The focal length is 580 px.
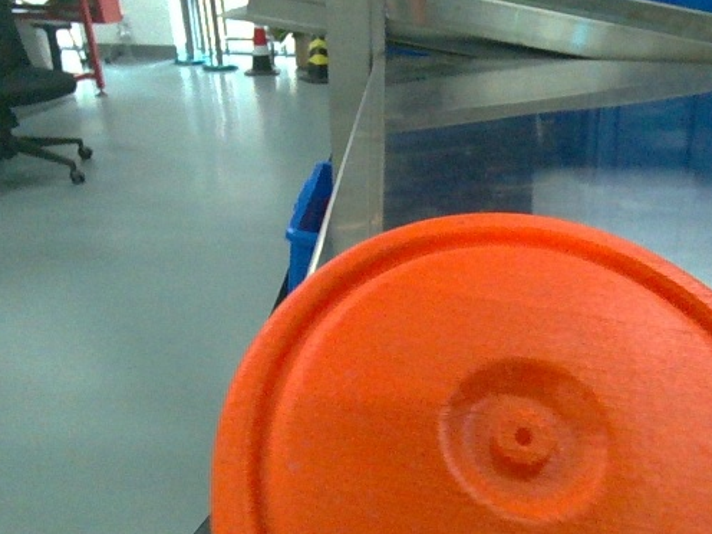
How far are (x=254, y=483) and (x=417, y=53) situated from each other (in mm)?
651

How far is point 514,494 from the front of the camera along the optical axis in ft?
0.218

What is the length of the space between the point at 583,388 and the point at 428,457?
0.021 m

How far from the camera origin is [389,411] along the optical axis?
0.072m

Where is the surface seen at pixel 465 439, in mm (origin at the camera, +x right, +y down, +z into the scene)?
(14, 22, 70)

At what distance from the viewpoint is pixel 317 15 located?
0.728m

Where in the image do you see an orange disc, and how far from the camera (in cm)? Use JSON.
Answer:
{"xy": [533, 442], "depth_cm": 6.8}

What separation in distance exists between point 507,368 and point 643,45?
68.4 cm

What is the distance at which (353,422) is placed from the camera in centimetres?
7.2

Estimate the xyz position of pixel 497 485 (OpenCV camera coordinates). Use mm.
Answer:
(17, 26, 67)

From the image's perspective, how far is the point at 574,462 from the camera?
0.068 meters

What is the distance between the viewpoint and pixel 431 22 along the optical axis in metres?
0.629

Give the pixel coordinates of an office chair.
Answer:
[2, 69]

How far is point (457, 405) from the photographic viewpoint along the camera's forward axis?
7.2 centimetres

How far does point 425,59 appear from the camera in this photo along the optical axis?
2.080ft

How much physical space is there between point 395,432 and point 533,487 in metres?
0.018
